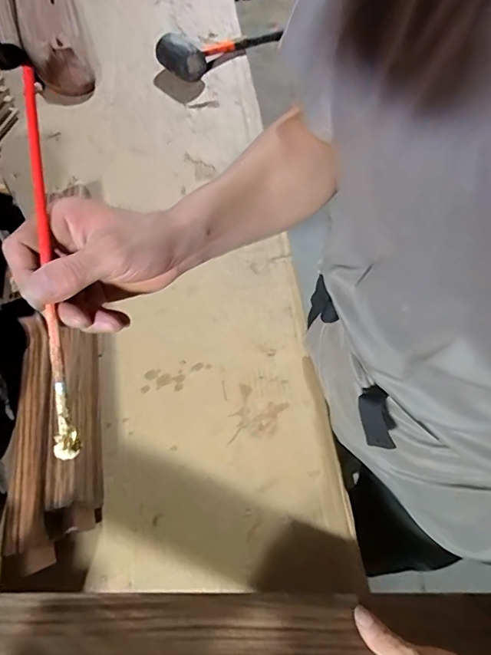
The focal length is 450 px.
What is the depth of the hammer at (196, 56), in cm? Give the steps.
Edges: (156, 42), (279, 40)
Physical size parallel to the image plane: about 28.4 cm
Size in pixels = sqrt((279 - 156)^2 + (42 - 40)^2) = 123 px
Distance = focal length * physical size / size in pixels = 450 * 28.4 / 123 = 103.9 cm
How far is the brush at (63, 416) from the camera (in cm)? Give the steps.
Edges: (33, 69), (65, 461)
Physical size parallel to the image plane: about 25.2 cm
Size in pixels = sqrt((65 - 33)^2 + (461 - 69)^2) = 393 px
Distance = focal length * physical size / size in pixels = 450 * 25.2 / 393 = 28.9 cm
